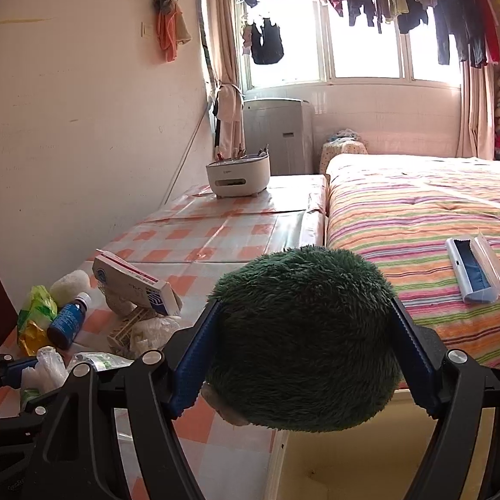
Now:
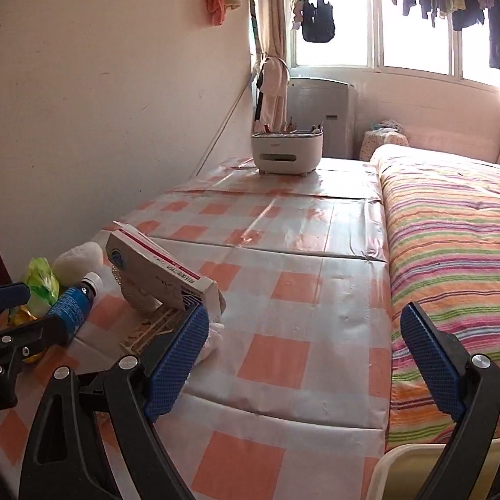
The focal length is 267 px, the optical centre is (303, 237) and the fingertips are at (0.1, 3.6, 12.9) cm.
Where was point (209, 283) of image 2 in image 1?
[164, 283]
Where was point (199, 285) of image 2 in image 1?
[158, 285]
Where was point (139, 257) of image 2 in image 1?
[115, 271]
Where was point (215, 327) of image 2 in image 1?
[174, 318]
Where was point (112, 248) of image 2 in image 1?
[97, 268]
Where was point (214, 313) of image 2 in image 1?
[173, 309]
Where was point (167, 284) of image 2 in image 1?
[137, 288]
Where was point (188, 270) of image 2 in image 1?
[150, 277]
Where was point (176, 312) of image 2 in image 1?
[147, 310]
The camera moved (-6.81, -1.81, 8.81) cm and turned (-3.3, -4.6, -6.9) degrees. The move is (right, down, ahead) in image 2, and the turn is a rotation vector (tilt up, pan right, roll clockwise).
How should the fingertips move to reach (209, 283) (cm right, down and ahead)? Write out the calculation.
Match in image 1: (164, 283)
Lens distortion: too large to triangulate
Estimated depth: about 20.8 cm
Right of the camera: about -7.7 cm
Down from the camera: about 3.8 cm
From the fingertips = (right, down, depth) - fingertips = (-7.7, 3.8, 20.8) - (0.1, 3.6, 12.9) = (-7.8, 0.2, 7.9) cm
Between the fingers? no
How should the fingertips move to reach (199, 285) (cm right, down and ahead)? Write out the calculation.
Match in image 1: (158, 285)
Lens distortion: too large to triangulate
Estimated depth: about 20.4 cm
Right of the camera: about -8.4 cm
Down from the camera: about 3.9 cm
From the fingertips = (right, down, depth) - fingertips = (-8.4, 3.9, 20.4) - (0.1, 3.6, 12.9) = (-8.5, 0.3, 7.5) cm
Between the fingers? no
